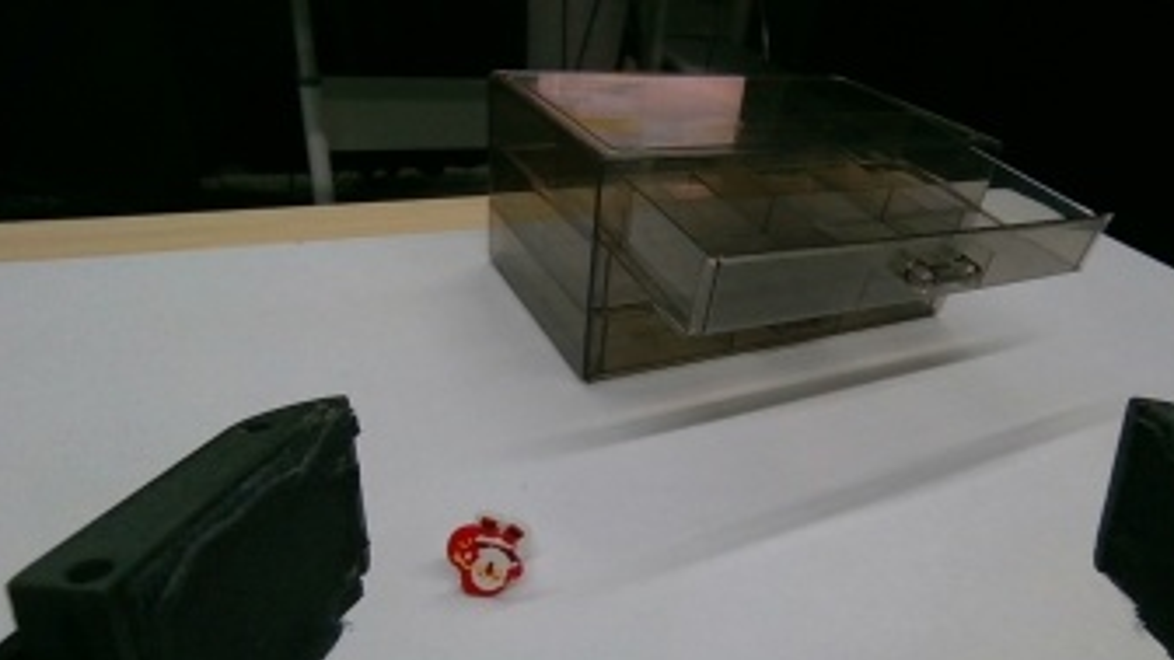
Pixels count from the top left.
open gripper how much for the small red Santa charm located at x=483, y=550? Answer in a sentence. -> Width-wise, the small red Santa charm located at x=483, y=550 comes in at 0.023 metres.
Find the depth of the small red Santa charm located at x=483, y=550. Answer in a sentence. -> Looking through the camera, the small red Santa charm located at x=483, y=550 is about 0.240 metres away.
